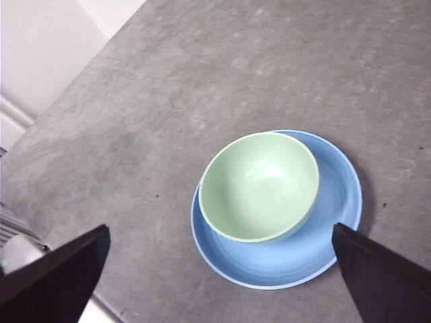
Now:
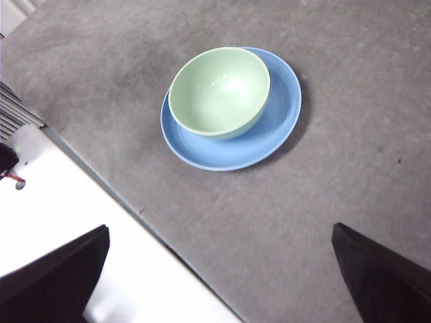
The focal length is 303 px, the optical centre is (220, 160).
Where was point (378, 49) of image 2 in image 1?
[335, 98]
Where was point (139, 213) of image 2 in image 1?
[120, 315]
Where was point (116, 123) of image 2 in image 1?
[96, 218]
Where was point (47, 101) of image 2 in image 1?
[34, 209]
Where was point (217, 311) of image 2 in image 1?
out of view
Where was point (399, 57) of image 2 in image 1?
[357, 101]
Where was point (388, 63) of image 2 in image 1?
[348, 109]
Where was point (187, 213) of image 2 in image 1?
[169, 306]
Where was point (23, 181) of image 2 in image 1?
hidden
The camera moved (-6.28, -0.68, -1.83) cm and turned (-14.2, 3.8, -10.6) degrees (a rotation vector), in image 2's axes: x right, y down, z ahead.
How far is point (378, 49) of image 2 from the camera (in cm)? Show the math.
Match in image 1: (335, 98)
Lens distortion: small
With the camera's turn undone = (335, 98) rotated by (14.2, -3.8, 10.6) degrees = (337, 39)
Shift in x = 337 − 378 = -41 px
Pixels from centre = 337 − 220 = 117 px
Depth = (focal length × move right − pixels from centre × move ahead) / shift = (303 × (-6.28) − 117 × (-1.83)) / (-41) = (-1902.84 − (-214.11)) / (-41) = -1688.73 / (-41) = 41.2 cm
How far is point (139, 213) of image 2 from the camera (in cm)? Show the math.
Match in image 1: (120, 315)
Lens distortion: small
With the camera's turn undone = (120, 315) rotated by (14.2, -3.8, 10.6) degrees = (88, 211)
Shift in x = 88 − 139 = -51 px
Pixels from centre = 88 − 220 = -132 px
Depth = (focal length × move right − pixels from centre × move ahead) / shift = (303 × (-6.28) − (-132) × (-1.83)) / (-51) = (-1902.84 − 241.56) / (-51) = -2144.4 / (-51) = 42.0 cm
